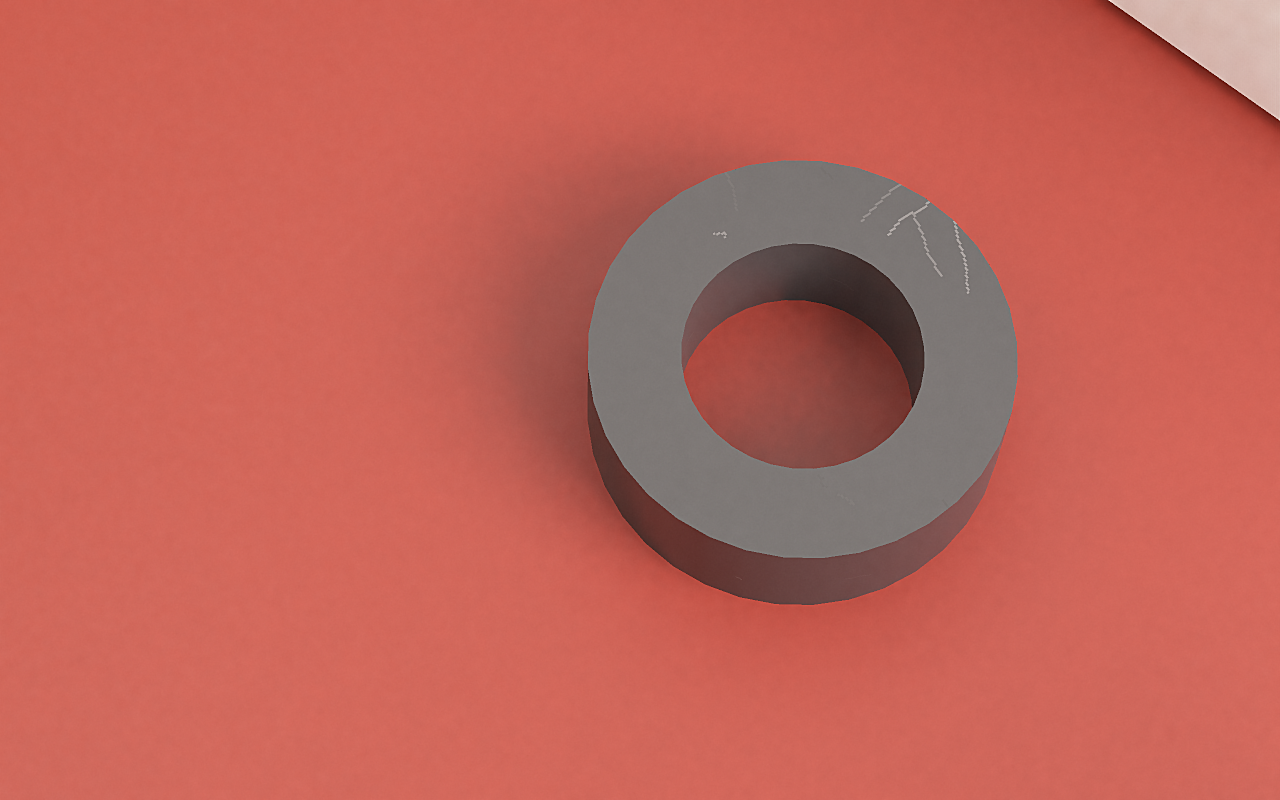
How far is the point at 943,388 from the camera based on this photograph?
46.7 cm

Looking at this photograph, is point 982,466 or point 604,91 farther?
point 604,91

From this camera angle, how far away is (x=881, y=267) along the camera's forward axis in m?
0.473

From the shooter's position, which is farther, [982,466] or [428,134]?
[428,134]

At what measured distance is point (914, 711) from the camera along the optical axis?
0.471 m

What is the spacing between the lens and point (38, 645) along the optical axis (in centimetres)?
47.2

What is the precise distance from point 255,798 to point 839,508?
0.085 meters

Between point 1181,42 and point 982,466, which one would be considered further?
point 1181,42

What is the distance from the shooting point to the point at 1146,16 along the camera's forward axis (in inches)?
19.77

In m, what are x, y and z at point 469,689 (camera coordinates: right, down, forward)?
(-0.022, 0.038, 0.471)

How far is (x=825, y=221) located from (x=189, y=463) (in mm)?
92

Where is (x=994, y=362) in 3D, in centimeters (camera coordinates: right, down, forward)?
(4.7, -0.5, 46.8)

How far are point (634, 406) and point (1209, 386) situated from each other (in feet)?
0.269

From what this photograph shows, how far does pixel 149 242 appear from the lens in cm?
49.4

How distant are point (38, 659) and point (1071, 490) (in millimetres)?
140

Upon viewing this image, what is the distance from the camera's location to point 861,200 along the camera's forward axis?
0.477 m

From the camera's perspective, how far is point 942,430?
465 millimetres

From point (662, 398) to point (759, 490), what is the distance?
18 millimetres

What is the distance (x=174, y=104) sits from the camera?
502mm

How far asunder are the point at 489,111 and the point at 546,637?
3.07 inches

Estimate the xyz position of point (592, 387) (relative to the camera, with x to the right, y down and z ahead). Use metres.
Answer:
(-0.006, -0.002, 0.466)
